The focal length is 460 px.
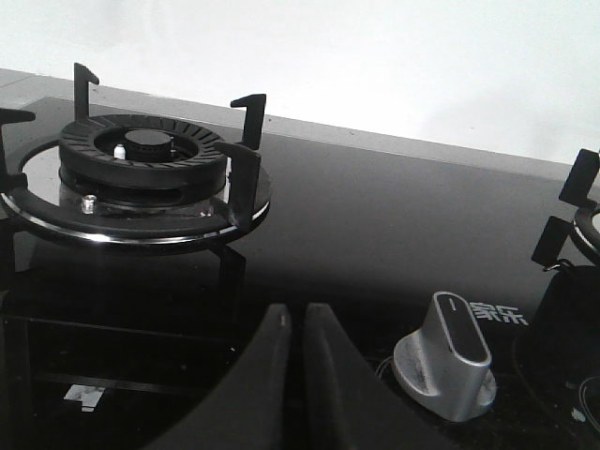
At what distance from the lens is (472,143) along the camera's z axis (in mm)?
605

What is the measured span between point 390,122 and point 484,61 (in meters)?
0.13

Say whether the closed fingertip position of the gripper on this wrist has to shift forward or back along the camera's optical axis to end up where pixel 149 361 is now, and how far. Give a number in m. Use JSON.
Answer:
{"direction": "forward", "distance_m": 0.073}

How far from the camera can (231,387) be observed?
2.99 inches

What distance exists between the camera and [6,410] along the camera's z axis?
0.525 ft

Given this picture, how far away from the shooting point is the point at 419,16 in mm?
534

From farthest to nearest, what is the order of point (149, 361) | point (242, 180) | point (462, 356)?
point (242, 180) → point (149, 361) → point (462, 356)

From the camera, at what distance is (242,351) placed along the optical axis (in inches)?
7.95

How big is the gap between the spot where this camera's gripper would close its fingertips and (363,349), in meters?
0.11

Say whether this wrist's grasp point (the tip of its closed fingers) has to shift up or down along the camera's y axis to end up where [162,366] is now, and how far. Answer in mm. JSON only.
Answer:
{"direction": "down", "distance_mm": 31}

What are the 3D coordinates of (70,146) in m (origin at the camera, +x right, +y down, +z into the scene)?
(-0.143, -0.037, 0.291)

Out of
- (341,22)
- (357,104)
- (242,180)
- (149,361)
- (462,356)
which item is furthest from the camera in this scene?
(357,104)

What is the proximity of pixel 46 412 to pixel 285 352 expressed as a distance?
0.391ft

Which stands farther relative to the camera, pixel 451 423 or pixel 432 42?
pixel 432 42

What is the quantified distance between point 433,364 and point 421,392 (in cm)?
1.2

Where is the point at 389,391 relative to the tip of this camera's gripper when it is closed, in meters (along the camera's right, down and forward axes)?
(0.015, -0.002, -0.039)

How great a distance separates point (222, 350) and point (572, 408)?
154mm

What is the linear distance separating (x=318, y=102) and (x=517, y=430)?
45.5 cm

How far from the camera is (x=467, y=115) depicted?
0.59m

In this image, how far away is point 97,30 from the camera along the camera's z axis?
0.54 m

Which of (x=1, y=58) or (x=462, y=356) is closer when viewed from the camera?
(x=462, y=356)

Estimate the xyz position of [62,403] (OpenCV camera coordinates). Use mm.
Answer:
(-85, 70, 166)

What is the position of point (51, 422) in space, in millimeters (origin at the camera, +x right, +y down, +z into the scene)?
(-85, 73, 159)

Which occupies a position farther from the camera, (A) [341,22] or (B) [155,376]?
(A) [341,22]

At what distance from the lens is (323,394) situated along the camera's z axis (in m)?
0.08

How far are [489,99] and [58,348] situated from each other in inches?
21.52

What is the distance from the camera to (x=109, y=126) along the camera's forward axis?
341mm
